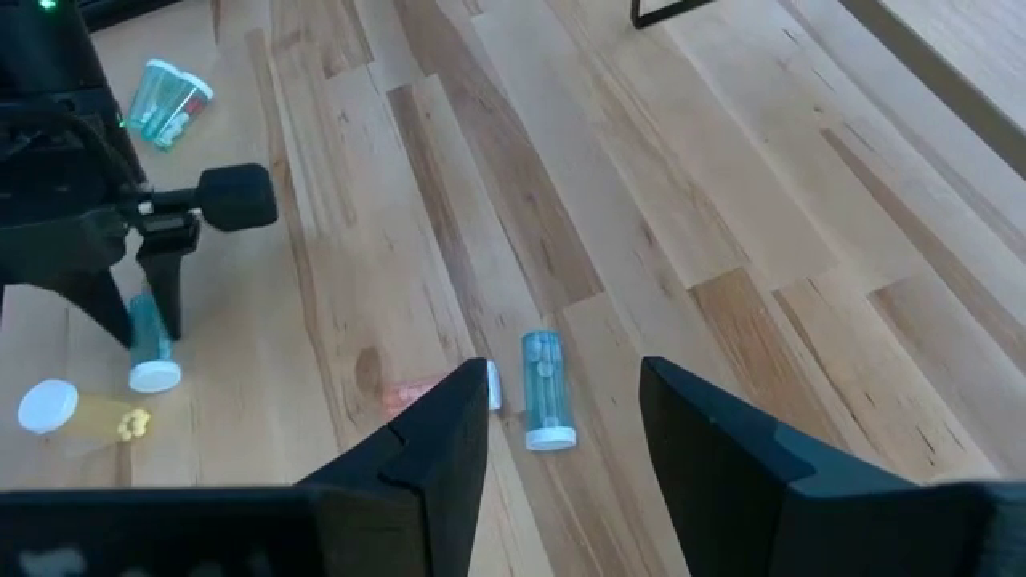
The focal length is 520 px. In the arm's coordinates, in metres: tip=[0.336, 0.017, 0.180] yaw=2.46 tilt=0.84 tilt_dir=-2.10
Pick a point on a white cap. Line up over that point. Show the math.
White cap: pixel (48, 406)
Spot straight below the gripper: (600, 483)
Gap right in the image: about -0.282 m
Gap up in the image: about 0.032 m
Image right, in the arm's axes = (cos(yaw), sin(yaw)) = (cos(2.46), sin(2.46)) = (-0.777, 0.630)
Image up, in the arm's axes = (-sin(yaw), cos(yaw)) = (-0.630, -0.777)
Move = gap right * image right + gap up * image up = -0.282 * (-0.777, 0.630) + 0.032 * (-0.630, -0.777) = (0.199, -0.203) m
New position = tip + move = (0.336, 0.017) + (0.199, -0.203) = (0.535, -0.186) m
Length of the move = sqrt(0.199^2 + (-0.203)^2) = 0.284 m
Already lined up (within 0.02 m)? 0.284 >= 0.02, so no
